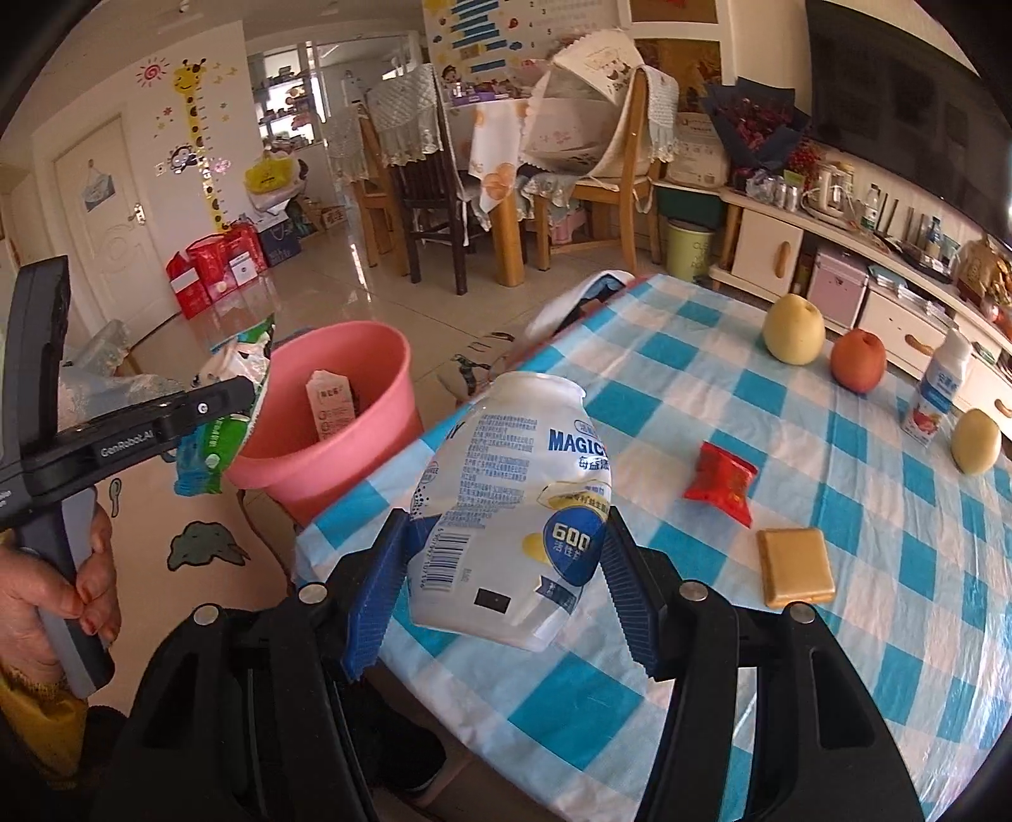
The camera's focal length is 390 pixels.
The pink bucket seen at (303, 472) and the yogurt bottle seen at (511, 501) are 23.3 centimeters apart.
Edge to edge, the yogurt bottle seen at (511, 501) spans 5.9 centimeters.
Measured from the camera, the pink bucket seen at (303, 472) is 27.6 centimeters away.
